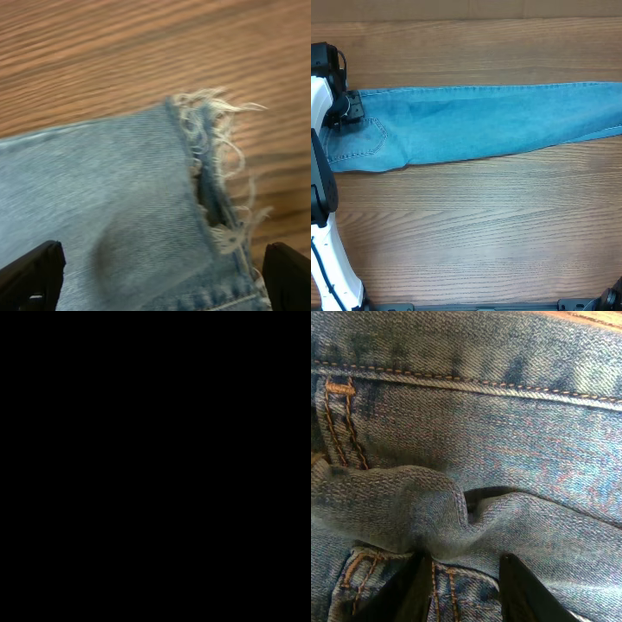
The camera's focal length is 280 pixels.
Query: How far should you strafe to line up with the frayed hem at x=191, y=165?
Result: Right 1.5 cm
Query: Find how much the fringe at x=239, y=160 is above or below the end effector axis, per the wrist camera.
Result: Up 0.7 cm
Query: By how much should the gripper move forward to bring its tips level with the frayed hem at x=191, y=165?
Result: 6.4 cm
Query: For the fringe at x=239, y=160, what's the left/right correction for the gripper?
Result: Right 4.0 cm
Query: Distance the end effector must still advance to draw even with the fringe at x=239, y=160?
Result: 6.1 cm
